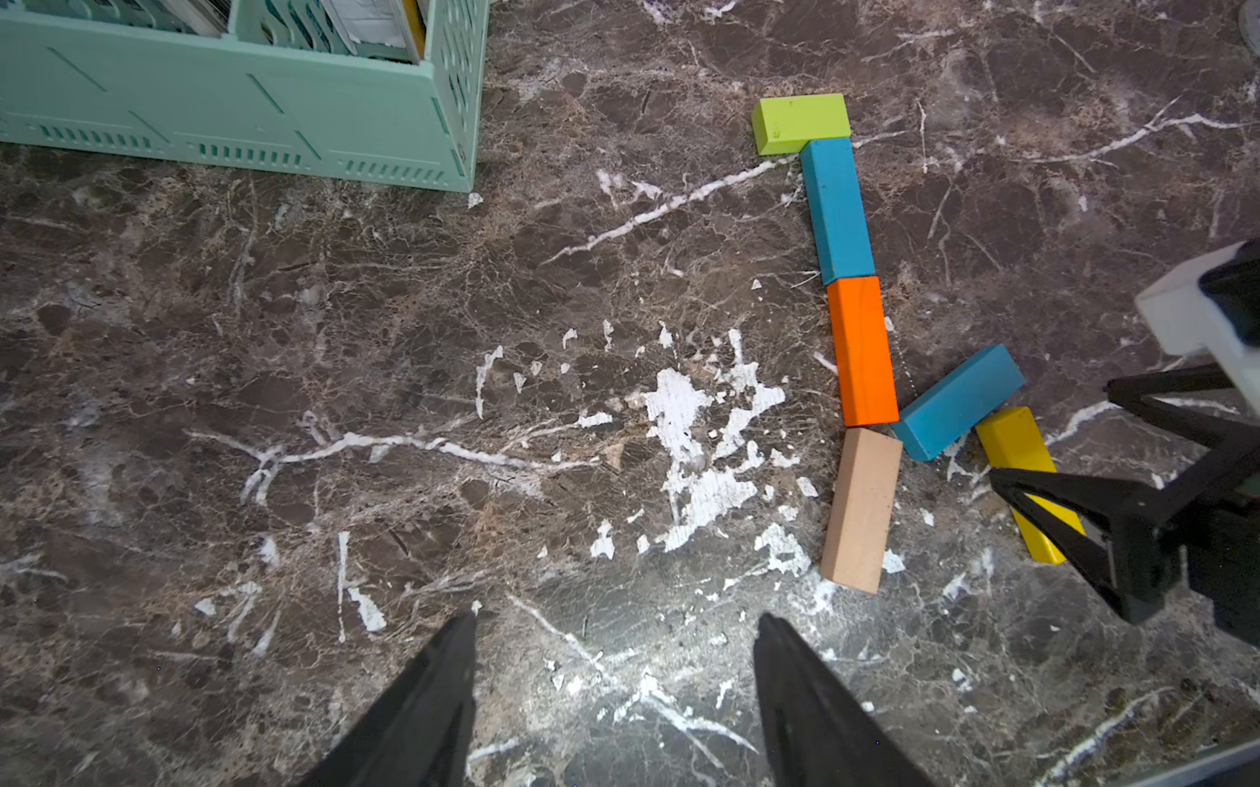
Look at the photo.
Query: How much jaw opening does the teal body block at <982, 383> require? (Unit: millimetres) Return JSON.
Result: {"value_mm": 34}
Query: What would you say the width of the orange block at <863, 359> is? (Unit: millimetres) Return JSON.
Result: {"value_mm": 33}
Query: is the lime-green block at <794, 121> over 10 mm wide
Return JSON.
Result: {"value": true}
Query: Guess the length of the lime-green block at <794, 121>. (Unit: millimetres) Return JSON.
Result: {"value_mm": 64}
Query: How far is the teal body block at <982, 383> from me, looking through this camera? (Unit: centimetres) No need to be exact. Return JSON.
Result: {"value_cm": 28}
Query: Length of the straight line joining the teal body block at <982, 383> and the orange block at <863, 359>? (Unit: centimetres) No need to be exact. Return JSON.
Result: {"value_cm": 8}
